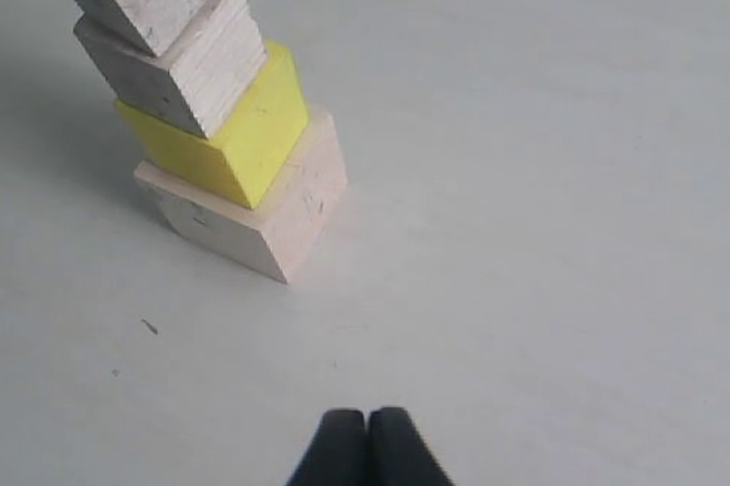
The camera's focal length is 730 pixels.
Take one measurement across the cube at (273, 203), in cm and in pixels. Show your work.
Physical size ≈ 10.7 cm
Endpoints: (181, 234), (347, 179)
Size in pixels = sqrt((347 - 181)^2 + (234 - 179)^2) = 175 px
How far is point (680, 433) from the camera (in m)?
0.382
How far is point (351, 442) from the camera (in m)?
0.102
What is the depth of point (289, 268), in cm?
42.8
